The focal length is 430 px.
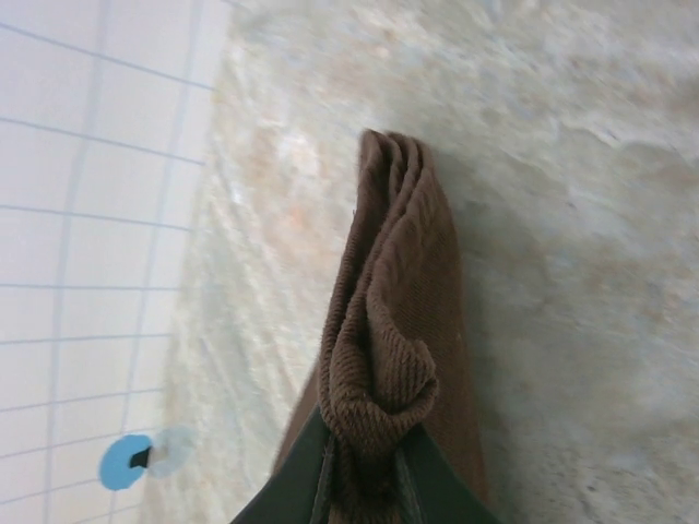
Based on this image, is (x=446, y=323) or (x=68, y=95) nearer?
(x=446, y=323)

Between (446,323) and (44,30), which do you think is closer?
(446,323)

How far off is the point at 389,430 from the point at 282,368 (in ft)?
0.834

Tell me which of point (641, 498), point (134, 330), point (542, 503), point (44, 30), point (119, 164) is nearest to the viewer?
point (641, 498)

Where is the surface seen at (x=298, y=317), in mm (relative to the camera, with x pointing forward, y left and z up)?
(303, 39, -38)

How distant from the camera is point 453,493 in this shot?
2.22 inches

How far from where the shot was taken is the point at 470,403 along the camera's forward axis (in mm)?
181

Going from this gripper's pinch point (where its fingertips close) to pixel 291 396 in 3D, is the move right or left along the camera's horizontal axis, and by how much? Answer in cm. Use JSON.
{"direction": "left", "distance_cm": 4.7}

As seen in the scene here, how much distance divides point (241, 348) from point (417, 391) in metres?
0.305

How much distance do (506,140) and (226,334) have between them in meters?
0.295

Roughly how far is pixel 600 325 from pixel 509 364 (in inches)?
1.61

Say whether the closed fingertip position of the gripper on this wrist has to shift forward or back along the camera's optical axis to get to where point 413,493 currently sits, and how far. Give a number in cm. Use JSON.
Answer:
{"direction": "back", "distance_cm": 3.8}

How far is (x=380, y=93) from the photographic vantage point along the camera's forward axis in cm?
24.7

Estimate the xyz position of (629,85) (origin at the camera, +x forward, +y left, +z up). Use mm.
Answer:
(152, -98, 64)

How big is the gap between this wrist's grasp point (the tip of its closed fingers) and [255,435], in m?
0.283

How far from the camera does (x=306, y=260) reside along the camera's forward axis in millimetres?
298

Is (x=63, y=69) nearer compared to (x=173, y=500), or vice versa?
(x=63, y=69)

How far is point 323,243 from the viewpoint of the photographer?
0.283m

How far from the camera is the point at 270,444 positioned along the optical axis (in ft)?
1.073

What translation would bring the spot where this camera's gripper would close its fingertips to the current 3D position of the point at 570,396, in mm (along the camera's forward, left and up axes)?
(69, -82, -17)

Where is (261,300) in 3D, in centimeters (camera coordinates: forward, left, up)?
(34.3, 7.4, -3.0)

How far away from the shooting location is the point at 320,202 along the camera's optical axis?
0.943 ft

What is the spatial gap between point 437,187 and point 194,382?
360 millimetres

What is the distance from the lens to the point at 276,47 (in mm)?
336

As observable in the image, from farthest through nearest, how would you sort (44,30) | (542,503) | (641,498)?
(44,30)
(542,503)
(641,498)

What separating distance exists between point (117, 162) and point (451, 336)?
36.3 cm

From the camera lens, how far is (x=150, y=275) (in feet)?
1.505
